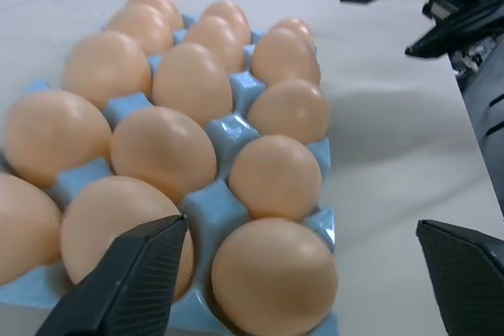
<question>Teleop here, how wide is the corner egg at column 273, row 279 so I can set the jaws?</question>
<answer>4.2 centimeters.</answer>
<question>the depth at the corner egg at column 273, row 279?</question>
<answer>10.7 centimeters.</answer>
